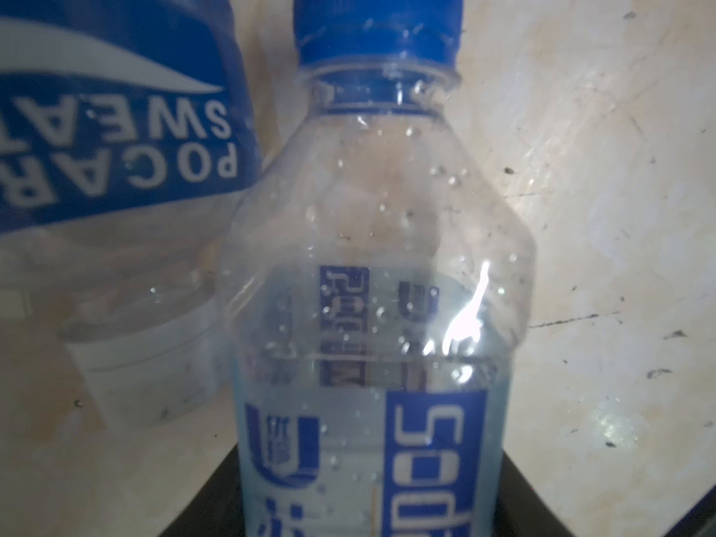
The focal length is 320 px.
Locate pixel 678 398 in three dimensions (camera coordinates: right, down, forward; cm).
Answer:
(11.7, 4.4, 11.6)

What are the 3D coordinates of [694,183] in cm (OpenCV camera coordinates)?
(10.4, -2.4, 9.4)

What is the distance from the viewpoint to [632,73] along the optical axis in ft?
0.28

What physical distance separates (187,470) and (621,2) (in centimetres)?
20.4

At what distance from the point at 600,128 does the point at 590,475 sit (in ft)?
0.40

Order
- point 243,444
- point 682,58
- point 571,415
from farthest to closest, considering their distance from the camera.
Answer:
1. point 571,415
2. point 682,58
3. point 243,444

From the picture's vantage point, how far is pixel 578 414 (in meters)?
0.12

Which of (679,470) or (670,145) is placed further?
(679,470)

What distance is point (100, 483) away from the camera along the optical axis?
0.13 meters

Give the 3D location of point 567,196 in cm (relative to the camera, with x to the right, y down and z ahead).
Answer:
(6.5, -2.1, 9.6)

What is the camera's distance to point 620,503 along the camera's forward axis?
13.0 cm

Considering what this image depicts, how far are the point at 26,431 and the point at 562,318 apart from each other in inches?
7.93

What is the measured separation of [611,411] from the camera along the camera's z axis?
0.386 ft

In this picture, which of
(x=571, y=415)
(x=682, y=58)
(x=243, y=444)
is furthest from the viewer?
(x=571, y=415)

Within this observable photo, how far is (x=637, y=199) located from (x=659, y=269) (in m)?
0.02

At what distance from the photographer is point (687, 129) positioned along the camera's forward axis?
0.09m

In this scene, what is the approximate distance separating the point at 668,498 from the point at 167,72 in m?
0.21

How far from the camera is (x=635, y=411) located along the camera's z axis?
11.8cm

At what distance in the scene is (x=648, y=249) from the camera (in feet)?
0.33

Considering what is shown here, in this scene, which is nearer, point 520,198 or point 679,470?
point 520,198

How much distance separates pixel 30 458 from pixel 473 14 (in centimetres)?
21.3

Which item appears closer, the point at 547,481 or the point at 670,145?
the point at 670,145

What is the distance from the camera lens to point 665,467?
0.408 feet
